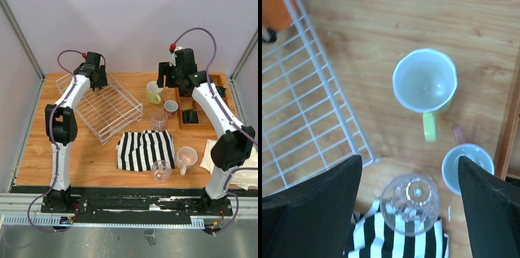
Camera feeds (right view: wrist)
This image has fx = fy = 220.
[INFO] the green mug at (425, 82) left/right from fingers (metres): 0.017 right
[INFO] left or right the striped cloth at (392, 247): left
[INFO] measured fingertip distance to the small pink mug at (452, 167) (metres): 0.162
